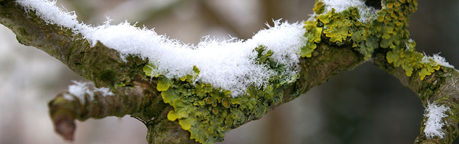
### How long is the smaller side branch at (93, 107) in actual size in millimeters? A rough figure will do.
36 millimeters

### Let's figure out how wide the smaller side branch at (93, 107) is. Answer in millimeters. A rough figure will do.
9 millimeters

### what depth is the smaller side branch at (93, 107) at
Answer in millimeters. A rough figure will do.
177 millimeters

